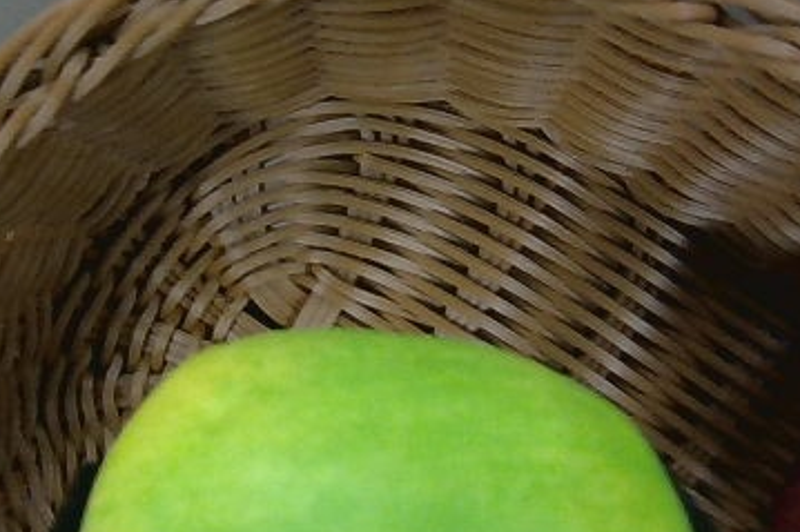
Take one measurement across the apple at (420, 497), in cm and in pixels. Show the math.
True size ≈ 8.4 cm
Edge pixels: (90, 497), (678, 497)
Size in pixels = 678 - 90 = 588 px
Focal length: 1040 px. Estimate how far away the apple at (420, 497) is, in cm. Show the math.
Depth = focal length × true size / size in pixels = 1040 × 8.4 / 588 = 14.9 cm
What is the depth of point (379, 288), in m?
0.24
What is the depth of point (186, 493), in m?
0.14
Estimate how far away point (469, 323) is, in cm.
24.2
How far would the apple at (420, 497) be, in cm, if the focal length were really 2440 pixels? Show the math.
Depth = focal length × true size / size in pixels = 2440 × 8.4 / 588 = 34.9 cm
